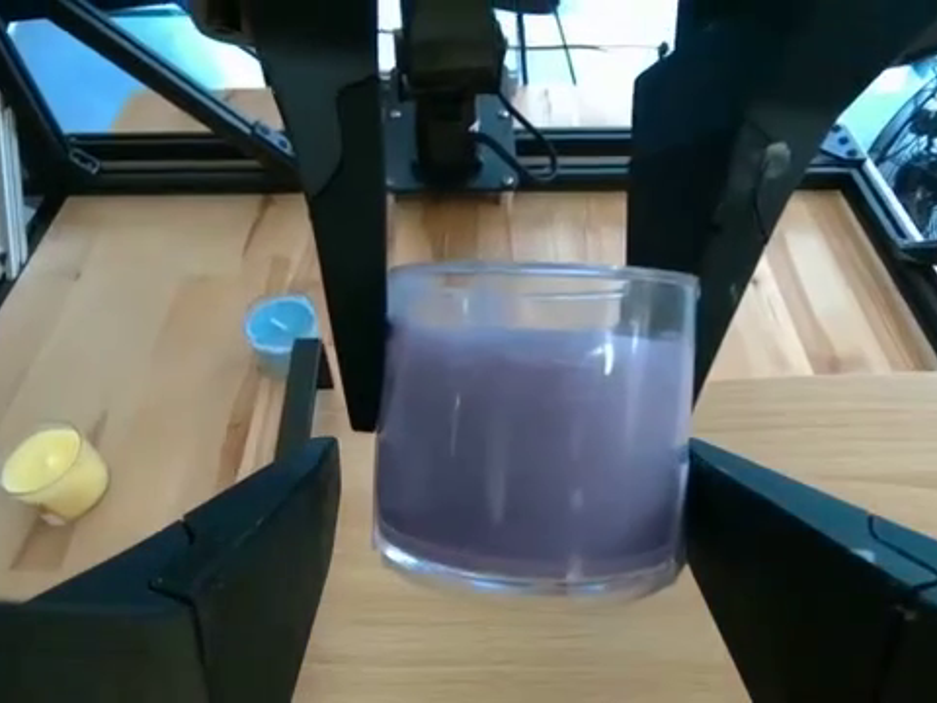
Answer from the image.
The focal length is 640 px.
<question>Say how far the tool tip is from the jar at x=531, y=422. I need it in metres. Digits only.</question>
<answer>0.032</answer>
